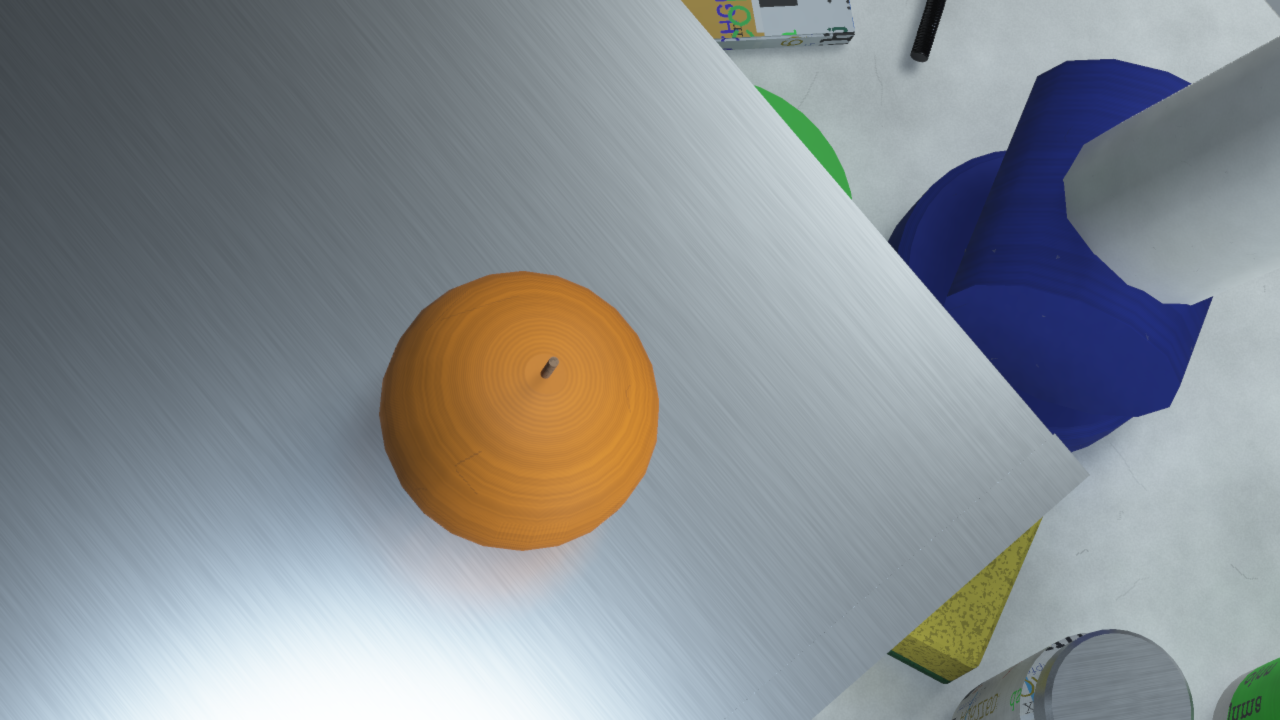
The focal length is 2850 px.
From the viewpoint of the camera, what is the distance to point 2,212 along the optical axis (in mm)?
741

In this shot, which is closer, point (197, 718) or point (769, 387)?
point (197, 718)

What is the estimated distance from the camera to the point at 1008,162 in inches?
42.21

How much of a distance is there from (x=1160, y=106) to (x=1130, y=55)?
0.224m

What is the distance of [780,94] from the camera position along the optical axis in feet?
3.841

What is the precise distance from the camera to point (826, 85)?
1.177 meters

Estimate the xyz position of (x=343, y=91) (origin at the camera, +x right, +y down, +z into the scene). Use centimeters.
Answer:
(-8.1, -7.3, 77.3)

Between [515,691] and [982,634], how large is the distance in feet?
1.262

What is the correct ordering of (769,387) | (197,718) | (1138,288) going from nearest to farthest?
(197,718), (769,387), (1138,288)

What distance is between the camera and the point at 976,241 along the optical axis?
41.68 inches

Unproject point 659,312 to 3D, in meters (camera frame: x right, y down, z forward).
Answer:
(0.005, -0.013, 0.775)

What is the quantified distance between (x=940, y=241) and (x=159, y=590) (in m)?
0.485

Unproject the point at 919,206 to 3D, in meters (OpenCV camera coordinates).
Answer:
(0.111, -0.061, 1.134)

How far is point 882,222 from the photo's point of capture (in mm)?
1164

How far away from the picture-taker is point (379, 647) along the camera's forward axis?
73.0 cm

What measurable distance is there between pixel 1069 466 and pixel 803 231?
0.323 feet

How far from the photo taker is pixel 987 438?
0.787m

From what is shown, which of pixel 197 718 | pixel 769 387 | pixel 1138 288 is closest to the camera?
pixel 197 718

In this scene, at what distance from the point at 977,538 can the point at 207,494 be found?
0.209 m

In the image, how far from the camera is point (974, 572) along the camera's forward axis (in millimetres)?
773

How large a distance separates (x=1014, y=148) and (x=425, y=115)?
1.178 feet
